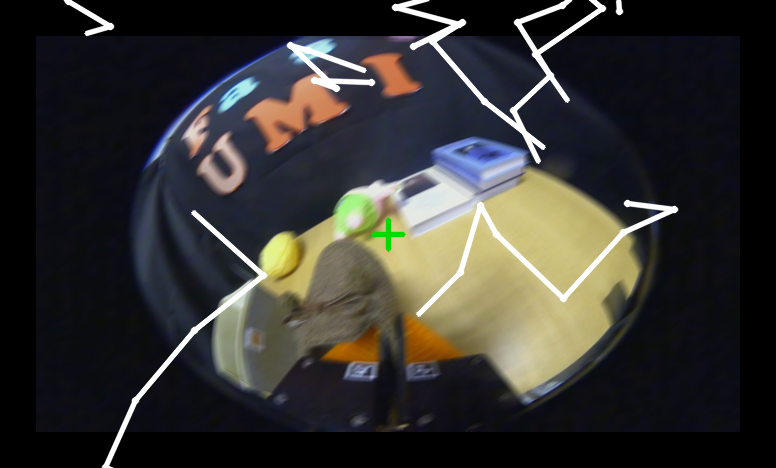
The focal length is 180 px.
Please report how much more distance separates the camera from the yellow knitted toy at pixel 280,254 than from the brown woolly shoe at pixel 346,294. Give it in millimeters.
342 mm
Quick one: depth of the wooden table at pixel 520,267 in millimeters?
238 mm
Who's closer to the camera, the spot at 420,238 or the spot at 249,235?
the spot at 420,238
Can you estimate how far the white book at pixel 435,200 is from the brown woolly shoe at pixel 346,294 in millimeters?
333 mm
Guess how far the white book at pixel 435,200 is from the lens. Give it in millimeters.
392 mm
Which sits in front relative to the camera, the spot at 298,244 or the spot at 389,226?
the spot at 389,226
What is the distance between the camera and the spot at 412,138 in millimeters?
585 mm
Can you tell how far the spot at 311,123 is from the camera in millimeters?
466 mm
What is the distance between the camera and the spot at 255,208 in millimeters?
641 mm
